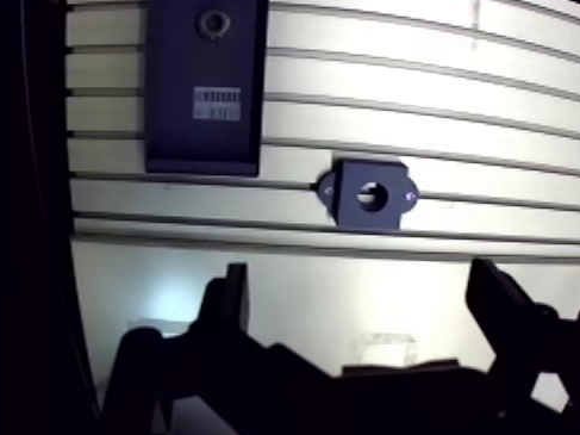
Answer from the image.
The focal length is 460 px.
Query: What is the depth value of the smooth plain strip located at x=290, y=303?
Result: 56.5 cm
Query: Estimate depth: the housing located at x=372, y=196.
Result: 52.2 cm
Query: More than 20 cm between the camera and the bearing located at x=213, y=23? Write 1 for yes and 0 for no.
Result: 1
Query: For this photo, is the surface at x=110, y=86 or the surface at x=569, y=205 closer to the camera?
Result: The surface at x=110, y=86
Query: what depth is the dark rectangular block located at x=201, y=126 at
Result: 48.6 cm
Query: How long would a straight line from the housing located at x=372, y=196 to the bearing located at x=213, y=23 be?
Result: 26.1 cm
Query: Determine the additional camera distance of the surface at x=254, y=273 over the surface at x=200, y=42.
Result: 9.2 cm
